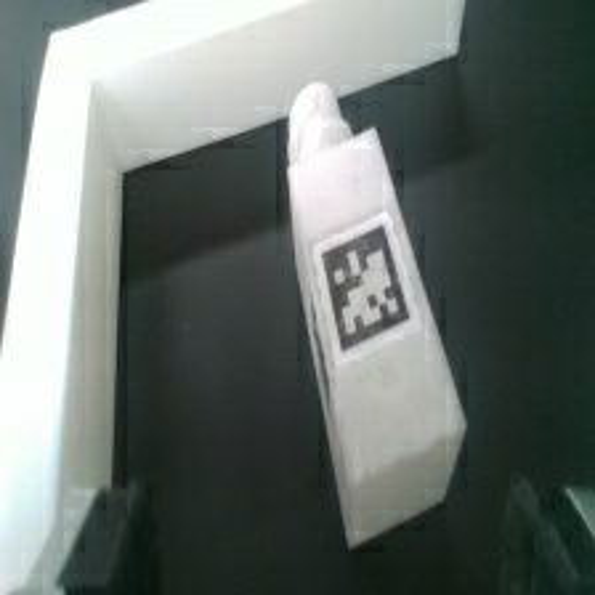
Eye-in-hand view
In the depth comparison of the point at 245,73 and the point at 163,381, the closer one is the point at 163,381.
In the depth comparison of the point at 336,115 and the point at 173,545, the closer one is the point at 173,545.
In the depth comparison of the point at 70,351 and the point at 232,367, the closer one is the point at 70,351.
